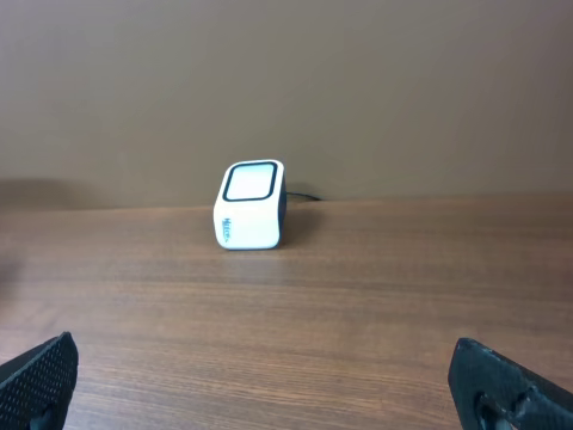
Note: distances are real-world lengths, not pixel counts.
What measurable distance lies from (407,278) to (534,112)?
1.005 feet

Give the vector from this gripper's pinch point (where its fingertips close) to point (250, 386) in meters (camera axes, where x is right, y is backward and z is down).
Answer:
(-0.025, -0.228, 0.109)

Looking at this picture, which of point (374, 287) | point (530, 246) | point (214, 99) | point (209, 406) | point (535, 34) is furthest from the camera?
point (214, 99)

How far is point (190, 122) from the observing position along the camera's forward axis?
63.5 centimetres

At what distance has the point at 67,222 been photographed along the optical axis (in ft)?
2.327

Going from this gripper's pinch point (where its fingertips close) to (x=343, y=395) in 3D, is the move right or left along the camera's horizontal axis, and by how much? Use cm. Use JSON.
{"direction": "right", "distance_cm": 5.0}

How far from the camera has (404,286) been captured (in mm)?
420

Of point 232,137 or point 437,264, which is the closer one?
point 437,264

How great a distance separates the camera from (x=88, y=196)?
744 mm

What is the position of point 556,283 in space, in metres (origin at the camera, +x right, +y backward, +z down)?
(0.267, -0.397, 0.068)

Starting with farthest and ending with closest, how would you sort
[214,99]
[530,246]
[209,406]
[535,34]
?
[214,99], [535,34], [530,246], [209,406]

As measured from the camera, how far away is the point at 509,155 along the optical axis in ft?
1.857

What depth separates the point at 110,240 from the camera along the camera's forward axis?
61.3cm

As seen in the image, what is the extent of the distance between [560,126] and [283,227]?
399 millimetres

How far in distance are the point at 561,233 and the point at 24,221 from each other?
2.941 feet

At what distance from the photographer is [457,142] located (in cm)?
57.1

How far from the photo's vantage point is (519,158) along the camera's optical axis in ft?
1.853

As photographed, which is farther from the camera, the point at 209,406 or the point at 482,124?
the point at 482,124

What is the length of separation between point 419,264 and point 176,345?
0.282m

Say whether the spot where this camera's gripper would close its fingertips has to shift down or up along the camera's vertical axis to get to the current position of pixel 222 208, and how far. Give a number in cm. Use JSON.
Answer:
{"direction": "up", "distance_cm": 4.3}

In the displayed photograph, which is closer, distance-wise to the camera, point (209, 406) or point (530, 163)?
point (209, 406)

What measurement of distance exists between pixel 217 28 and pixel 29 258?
0.465m

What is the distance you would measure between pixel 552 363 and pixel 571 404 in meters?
0.305

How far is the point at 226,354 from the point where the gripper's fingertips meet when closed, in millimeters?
285

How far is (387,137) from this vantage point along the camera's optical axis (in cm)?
58.7

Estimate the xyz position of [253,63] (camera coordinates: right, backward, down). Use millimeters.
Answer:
(-50, -575, -225)

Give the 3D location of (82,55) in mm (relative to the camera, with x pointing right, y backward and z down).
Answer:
(-338, -618, -264)
